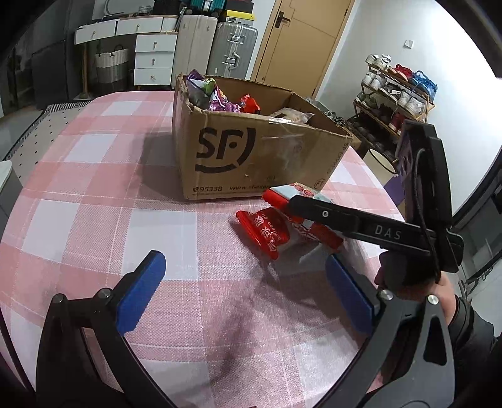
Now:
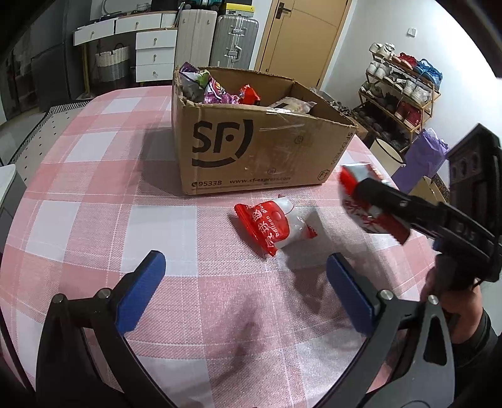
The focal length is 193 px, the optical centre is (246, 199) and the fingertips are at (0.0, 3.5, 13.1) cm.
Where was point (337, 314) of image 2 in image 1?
[334, 316]
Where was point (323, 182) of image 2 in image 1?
[319, 191]
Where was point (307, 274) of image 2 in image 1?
[305, 278]
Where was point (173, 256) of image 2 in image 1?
[174, 261]
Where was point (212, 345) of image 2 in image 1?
[212, 347]
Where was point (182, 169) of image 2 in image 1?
[184, 174]
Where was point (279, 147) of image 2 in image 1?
[279, 156]
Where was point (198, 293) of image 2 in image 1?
[198, 296]
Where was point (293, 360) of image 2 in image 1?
[291, 362]
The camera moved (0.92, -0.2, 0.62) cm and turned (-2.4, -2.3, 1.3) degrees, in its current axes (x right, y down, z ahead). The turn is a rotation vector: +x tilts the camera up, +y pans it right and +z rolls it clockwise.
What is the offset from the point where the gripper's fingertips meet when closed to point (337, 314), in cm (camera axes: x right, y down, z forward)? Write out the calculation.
Match in image 1: (334, 316)
Lens distortion: too large to triangulate
Depth ≈ 16.8 cm
Right of the camera ≈ 10.0 cm
Down from the camera ≈ 12.6 cm
From the fingertips = (right, down, depth) − fingertips = (10.0, 12.6, 16.8) − (0.0, 3.5, 13.1) = (10.0, 9.1, 3.7) cm
Between the fingers? no
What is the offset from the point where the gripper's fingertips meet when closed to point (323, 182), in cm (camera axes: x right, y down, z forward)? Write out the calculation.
Match in image 1: (319, 191)
Lens distortion: small
Corrected for the turn = (319, 191) rotated by (2.4, 2.3, -1.3) degrees = (328, 181)
Parallax in x = 328 − 323 = 5 px, too small to triangulate
Depth ≈ 31.4 cm
Right of the camera ≈ 13.4 cm
Down from the camera ≈ -3.0 cm
From the fingertips = (right, down, depth) − fingertips = (13.4, -3.0, 31.4) − (0.0, 3.5, 13.1) = (13.4, -6.5, 18.3) cm
Between the fingers? no
